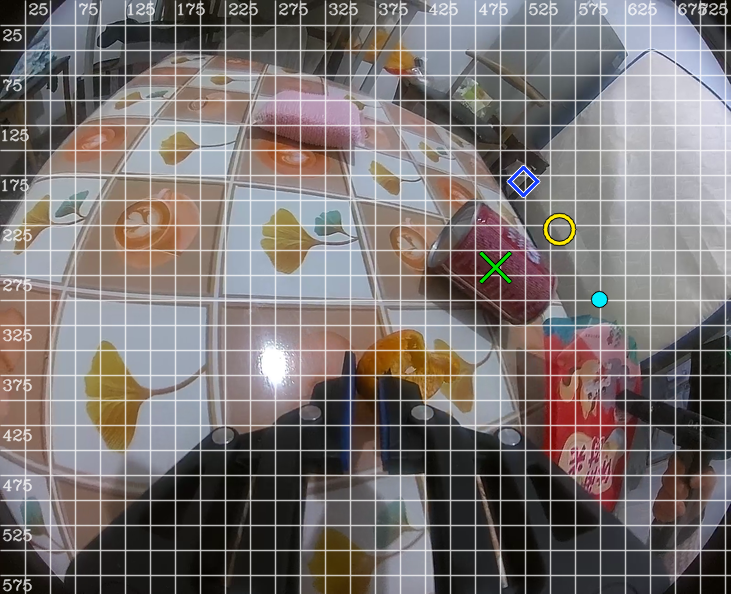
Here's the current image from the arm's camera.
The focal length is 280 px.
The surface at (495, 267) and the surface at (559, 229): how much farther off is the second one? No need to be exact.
113 cm.

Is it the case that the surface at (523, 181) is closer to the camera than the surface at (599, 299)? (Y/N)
N

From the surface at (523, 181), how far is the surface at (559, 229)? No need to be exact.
It comes to 35 cm.

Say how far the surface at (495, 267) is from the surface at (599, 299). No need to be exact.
It comes to 141 cm.

